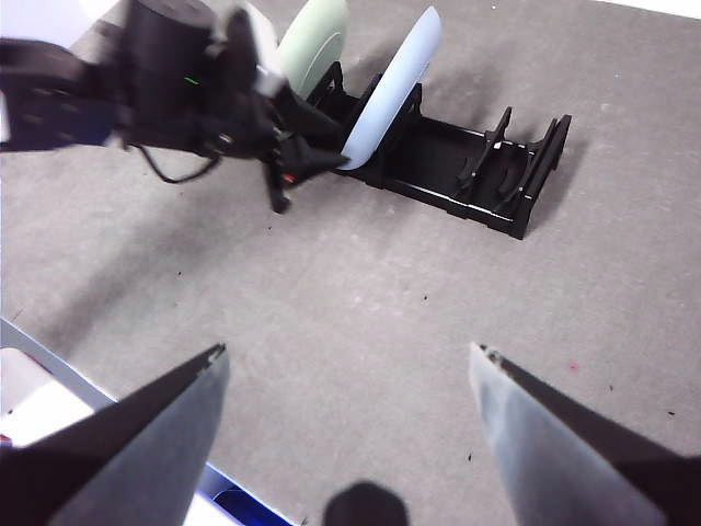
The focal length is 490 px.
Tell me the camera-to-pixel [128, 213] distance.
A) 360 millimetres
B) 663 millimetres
B
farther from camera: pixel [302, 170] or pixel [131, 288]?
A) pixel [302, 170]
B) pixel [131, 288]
B
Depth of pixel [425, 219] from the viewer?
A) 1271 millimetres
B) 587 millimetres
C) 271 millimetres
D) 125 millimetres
B
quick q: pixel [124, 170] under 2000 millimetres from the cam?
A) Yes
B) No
A
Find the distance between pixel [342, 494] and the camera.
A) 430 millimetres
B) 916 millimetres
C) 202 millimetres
A
